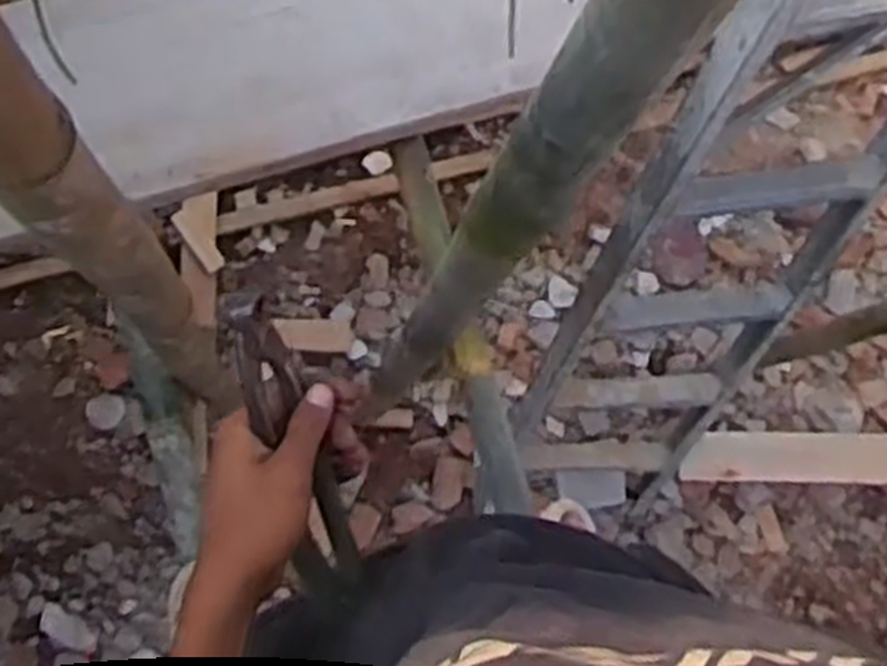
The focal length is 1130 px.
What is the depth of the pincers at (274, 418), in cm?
62.3
